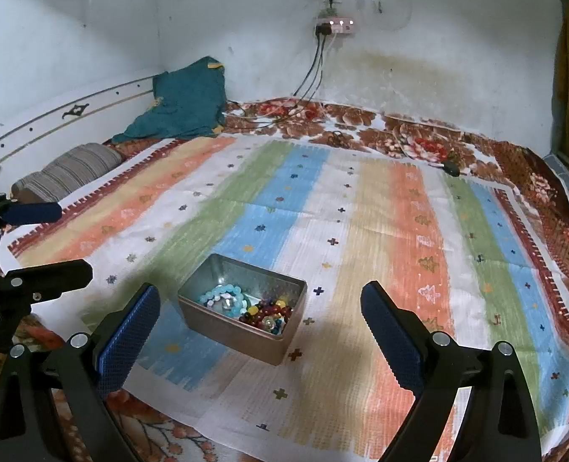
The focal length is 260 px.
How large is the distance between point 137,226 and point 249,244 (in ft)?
0.82

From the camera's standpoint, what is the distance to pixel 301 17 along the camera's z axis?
2.730 feet

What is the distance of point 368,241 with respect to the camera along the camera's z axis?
18.55 inches

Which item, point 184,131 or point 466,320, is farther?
point 184,131

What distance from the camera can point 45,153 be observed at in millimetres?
652

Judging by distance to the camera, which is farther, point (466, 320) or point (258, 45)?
point (258, 45)

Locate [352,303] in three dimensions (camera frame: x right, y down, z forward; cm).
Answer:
(10.1, 10.7, 36.5)

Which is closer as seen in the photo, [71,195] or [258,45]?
[71,195]

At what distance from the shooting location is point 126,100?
988 mm

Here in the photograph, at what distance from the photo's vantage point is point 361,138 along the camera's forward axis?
0.89 meters

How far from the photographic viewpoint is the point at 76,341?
6.0cm

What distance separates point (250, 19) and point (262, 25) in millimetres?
69

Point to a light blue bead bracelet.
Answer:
(223, 298)

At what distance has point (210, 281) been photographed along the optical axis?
36.3 cm

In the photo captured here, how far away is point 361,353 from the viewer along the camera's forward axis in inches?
11.78

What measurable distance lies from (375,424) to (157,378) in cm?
25.4

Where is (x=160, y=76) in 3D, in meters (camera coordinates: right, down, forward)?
(-0.666, -0.838, 1.109)

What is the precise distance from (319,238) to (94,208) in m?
0.56
